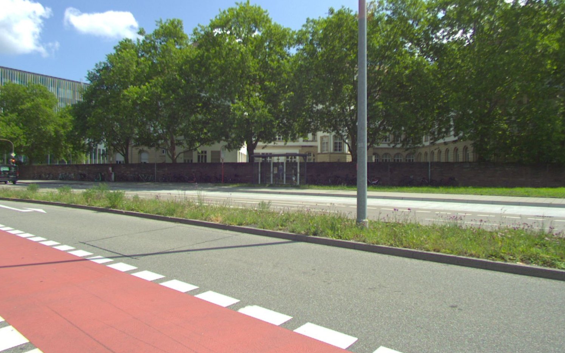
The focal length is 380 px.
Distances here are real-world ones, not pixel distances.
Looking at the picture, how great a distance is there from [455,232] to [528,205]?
1200cm

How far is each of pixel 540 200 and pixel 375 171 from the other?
19440 mm

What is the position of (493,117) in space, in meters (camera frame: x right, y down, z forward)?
(18.70, -5.18, 34.55)

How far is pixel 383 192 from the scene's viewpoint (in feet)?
76.8

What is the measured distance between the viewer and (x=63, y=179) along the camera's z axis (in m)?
50.8

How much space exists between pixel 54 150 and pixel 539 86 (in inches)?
2789

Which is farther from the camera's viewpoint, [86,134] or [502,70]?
[86,134]

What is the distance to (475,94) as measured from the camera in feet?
117

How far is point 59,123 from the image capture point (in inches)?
2306

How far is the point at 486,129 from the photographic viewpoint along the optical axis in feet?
110

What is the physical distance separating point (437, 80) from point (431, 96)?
191cm

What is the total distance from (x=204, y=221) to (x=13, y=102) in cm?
6564

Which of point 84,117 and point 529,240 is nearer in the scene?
point 529,240

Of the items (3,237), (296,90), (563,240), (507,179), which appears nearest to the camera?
(563,240)

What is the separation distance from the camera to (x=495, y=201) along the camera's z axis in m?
17.3

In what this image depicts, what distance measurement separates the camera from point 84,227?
29.8 ft

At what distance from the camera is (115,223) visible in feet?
32.8

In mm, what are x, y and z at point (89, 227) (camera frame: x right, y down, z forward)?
(-4846, 1254, 9214)

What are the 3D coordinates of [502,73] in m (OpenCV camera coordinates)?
(15.54, -7.11, 27.42)

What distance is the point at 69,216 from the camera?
11.3 m

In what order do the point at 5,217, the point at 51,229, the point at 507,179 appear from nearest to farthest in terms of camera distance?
the point at 51,229, the point at 5,217, the point at 507,179

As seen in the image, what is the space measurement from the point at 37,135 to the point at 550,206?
215 ft

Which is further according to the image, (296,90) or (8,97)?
(8,97)
